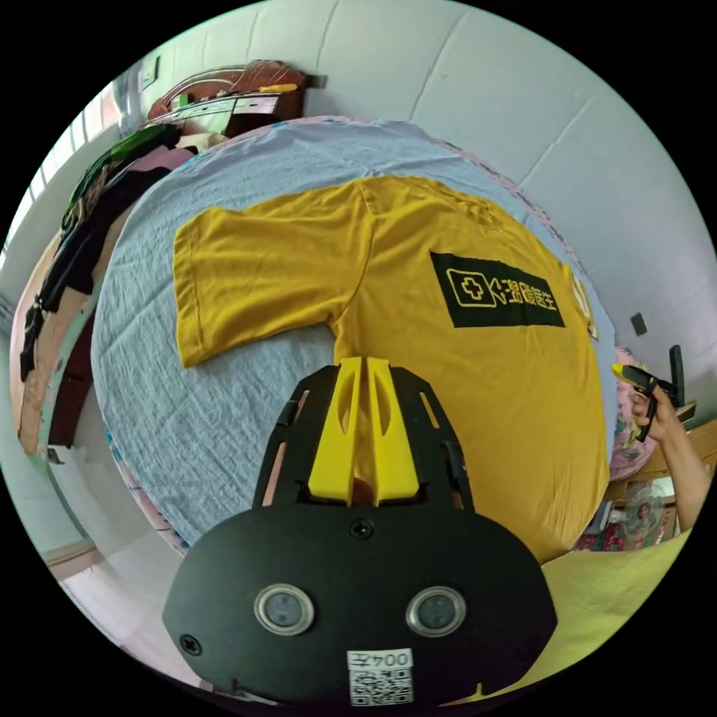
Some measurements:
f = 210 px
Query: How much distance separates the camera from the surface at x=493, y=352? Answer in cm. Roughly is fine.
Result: 28cm
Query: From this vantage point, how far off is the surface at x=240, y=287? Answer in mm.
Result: 221mm
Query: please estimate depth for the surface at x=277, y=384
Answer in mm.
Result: 207mm
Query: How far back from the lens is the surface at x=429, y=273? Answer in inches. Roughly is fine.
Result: 12in
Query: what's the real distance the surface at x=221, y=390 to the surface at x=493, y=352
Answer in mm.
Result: 360mm
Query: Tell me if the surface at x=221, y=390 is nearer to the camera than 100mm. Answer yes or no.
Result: no
